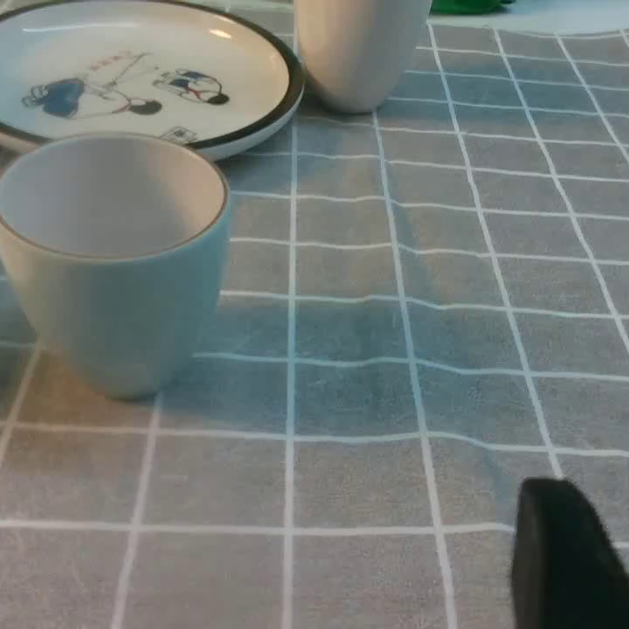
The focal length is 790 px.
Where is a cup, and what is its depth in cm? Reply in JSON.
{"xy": [110, 263], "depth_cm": 23.1}
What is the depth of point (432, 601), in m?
0.244
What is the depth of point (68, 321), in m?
0.250
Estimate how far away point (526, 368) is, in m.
0.328
